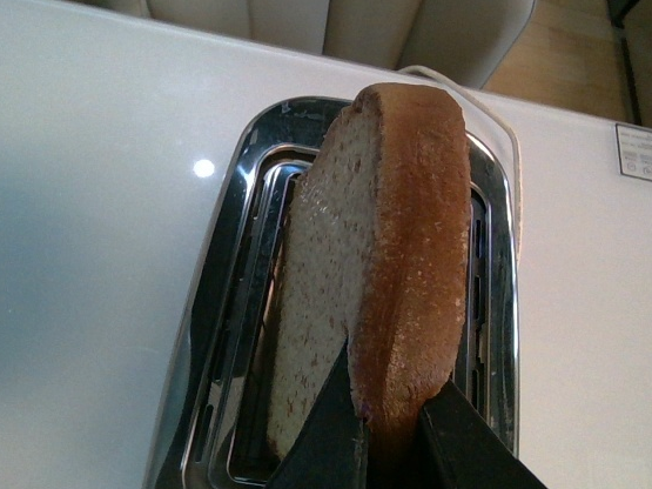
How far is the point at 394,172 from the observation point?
8.1 cm

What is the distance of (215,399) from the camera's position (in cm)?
19.0

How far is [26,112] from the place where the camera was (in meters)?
0.449

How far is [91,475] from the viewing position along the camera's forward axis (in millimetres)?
335

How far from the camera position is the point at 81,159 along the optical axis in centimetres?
43.5

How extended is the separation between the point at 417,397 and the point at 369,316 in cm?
1.5

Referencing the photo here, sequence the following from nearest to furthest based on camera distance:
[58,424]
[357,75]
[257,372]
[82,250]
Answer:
[257,372] → [58,424] → [82,250] → [357,75]

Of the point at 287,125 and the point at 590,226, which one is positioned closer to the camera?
the point at 287,125

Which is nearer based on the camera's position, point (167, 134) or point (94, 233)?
point (94, 233)

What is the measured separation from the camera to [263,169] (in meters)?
0.233

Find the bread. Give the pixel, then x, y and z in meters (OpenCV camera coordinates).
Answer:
(378, 259), at (0.009, 0.002, 0.076)

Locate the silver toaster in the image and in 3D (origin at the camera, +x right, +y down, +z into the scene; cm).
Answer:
[220,307], at (-4.5, 2.7, 20.4)

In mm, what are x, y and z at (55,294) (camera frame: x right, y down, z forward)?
(-217, 40, 382)

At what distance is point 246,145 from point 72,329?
0.238m

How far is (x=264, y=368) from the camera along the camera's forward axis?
0.656 feet

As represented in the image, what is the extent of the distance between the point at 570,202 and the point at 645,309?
0.127 m

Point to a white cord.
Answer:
[483,107]

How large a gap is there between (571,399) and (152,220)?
1.314ft

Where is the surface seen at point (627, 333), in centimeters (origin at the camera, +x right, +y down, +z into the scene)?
(28.7, 8.5, 43.2)

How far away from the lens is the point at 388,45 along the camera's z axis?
0.708 m
